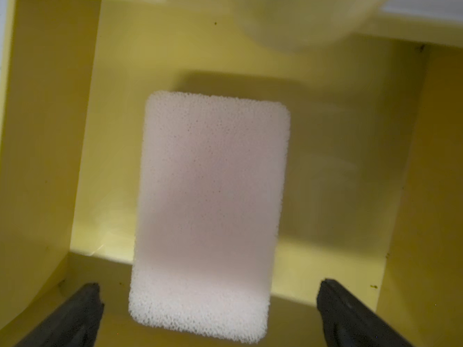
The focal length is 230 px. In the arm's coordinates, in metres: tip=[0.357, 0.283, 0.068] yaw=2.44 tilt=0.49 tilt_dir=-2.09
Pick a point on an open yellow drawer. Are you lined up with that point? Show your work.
Open yellow drawer: pixel (40, 137)
Going straight down, the gripper lands at: (212, 271)
Offset right in the image ~ -0.082 m
Offset up in the image ~ 0.060 m
Image right, in the arm's axes = (cos(yaw), sin(yaw)) = (cos(2.44), sin(2.44)) = (-0.764, 0.645)
Image up, in the arm's axes = (-sin(yaw), cos(yaw)) = (-0.645, -0.764)
Move = offset right * image right + offset up * image up = -0.082 * (-0.764, 0.645) + 0.060 * (-0.645, -0.764) = (0.024, -0.099) m
New position = tip + move = (0.357, 0.283) + (0.024, -0.099) = (0.381, 0.184) m
Distance to move = sqrt(0.024**2 + (-0.099)**2) = 0.102 m
Lined up (within 0.02 m)? 0.102 >= 0.02, so no
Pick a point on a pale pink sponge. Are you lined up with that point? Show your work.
Pale pink sponge: pixel (210, 209)
Going straight down, the gripper lands at: (212, 271)
Offset right in the image ~ -0.002 m
Offset up in the image ~ 0.029 m
Image right, in the arm's axes = (cos(yaw), sin(yaw)) = (cos(2.44), sin(2.44)) = (-0.764, 0.645)
Image up, in the arm's axes = (-sin(yaw), cos(yaw)) = (-0.645, -0.764)
Move = offset right * image right + offset up * image up = -0.002 * (-0.764, 0.645) + 0.029 * (-0.645, -0.764) = (-0.017, -0.023) m
New position = tip + move = (0.357, 0.283) + (-0.017, -0.023) = (0.340, 0.260) m
Distance to move = sqrt((-0.017)**2 + (-0.023)**2) = 0.029 m
Lined up (within 0.02 m)? 0.029 >= 0.02, so no
